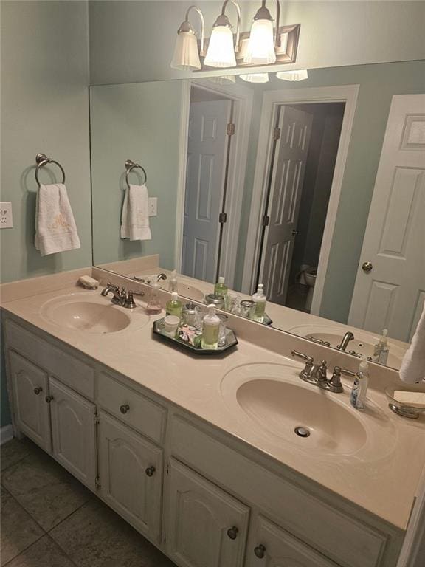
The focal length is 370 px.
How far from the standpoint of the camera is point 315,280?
4.54 ft

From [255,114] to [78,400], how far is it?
1306 mm

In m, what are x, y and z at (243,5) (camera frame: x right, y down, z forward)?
(0.11, -0.99, 1.31)

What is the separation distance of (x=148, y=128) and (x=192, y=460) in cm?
150

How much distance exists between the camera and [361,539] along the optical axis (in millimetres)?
816

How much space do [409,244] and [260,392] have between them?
0.68 meters

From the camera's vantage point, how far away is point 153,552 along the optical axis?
144 centimetres

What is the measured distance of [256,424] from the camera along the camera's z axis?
103 centimetres

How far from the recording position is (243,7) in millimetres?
1317

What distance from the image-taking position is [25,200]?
1682mm

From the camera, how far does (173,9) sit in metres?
1.49

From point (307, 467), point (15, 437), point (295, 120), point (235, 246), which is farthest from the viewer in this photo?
point (15, 437)

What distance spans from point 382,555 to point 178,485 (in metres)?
0.60

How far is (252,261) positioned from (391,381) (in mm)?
678

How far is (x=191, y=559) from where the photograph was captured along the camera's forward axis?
121 cm

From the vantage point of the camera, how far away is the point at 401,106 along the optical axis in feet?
3.67

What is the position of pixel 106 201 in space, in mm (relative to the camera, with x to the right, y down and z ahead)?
(-564, -438, 1965)

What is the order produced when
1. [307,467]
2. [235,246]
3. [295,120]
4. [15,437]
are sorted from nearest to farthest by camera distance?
[307,467] < [295,120] < [235,246] < [15,437]

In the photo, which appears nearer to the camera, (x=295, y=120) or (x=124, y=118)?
(x=295, y=120)

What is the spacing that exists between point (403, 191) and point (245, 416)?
84cm

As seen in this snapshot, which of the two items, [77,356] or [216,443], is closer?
[216,443]

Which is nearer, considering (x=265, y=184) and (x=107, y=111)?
(x=265, y=184)

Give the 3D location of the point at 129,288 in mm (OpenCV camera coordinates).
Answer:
(-440, 25, 1956)
